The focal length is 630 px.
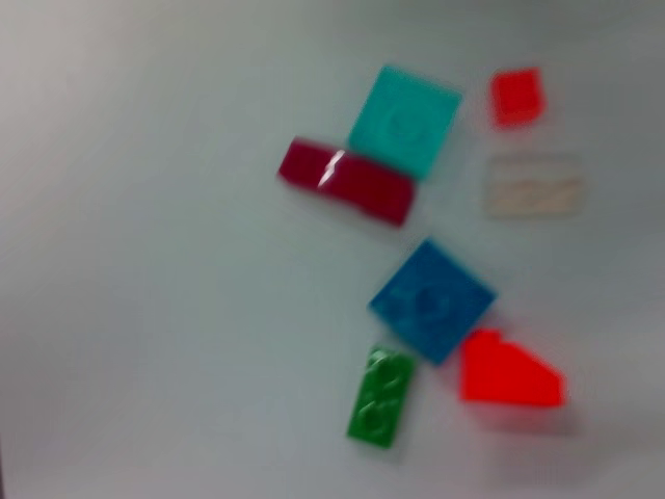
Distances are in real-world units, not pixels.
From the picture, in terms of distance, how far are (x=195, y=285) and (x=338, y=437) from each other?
2.93 inches

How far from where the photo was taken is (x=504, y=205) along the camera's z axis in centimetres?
22.9

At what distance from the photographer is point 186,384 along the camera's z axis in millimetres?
223

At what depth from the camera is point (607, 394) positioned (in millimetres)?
215

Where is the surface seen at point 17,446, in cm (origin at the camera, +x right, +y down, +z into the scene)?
(-11.3, 6.8, 22.2)

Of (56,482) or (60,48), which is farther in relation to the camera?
(60,48)

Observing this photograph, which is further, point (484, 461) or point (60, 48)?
point (60, 48)

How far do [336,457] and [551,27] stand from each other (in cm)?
17.7

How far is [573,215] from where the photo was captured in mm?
227

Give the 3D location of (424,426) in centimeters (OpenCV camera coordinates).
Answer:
(2.9, 5.9, 21.6)

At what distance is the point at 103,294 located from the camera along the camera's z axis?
0.760ft

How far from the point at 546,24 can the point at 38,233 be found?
0.207 metres

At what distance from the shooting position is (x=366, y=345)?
0.223 meters

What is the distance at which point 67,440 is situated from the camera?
222 mm

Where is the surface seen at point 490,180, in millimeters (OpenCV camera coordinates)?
(56, -27, 231)

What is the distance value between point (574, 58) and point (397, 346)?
12.7 cm

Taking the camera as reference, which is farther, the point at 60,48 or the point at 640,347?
the point at 60,48

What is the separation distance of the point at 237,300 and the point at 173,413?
45 mm

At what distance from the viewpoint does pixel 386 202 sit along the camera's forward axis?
0.730ft

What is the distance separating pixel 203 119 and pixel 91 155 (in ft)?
0.146

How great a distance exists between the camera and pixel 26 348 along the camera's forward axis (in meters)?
0.229
